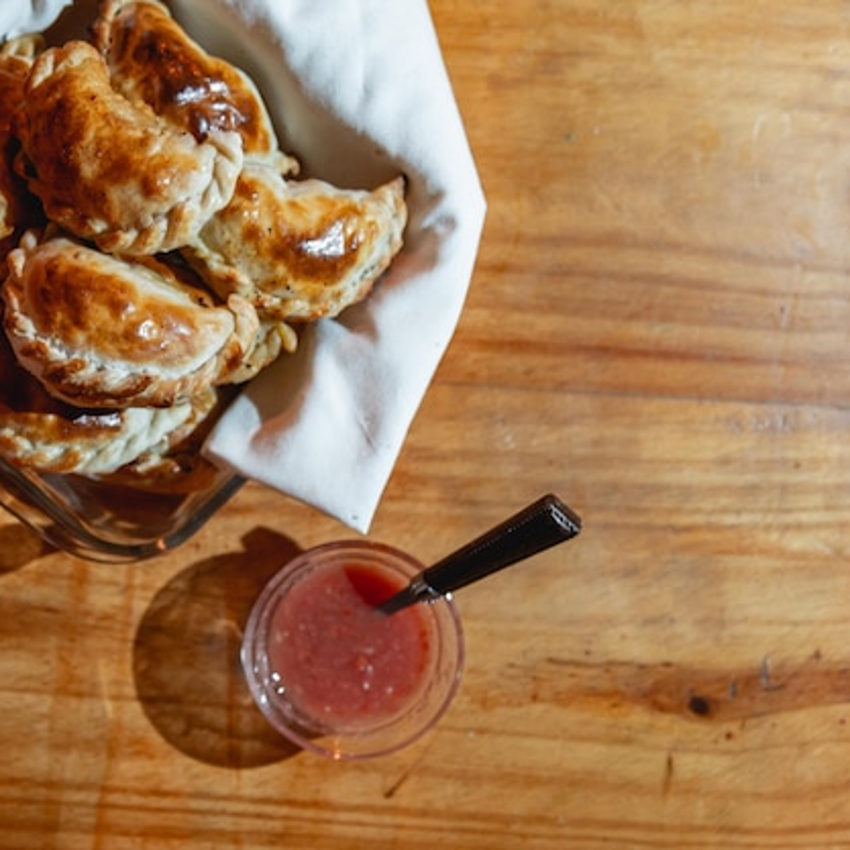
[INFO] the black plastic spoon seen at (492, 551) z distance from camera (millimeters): 648
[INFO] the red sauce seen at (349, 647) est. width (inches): 2.8
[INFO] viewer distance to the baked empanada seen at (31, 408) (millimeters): 649
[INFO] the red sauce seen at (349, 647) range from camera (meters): 0.762
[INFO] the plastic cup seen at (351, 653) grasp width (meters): 0.097
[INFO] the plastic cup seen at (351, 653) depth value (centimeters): 76.2
